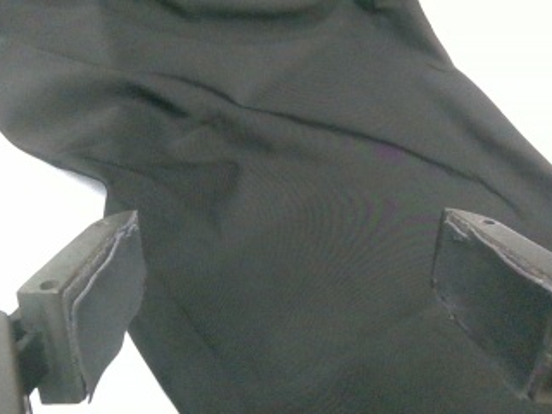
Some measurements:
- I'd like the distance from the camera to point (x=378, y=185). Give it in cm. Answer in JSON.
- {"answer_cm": 17.3}
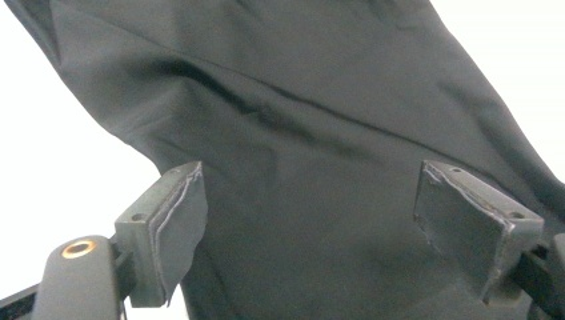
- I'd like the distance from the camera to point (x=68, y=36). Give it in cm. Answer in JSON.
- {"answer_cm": 15.5}
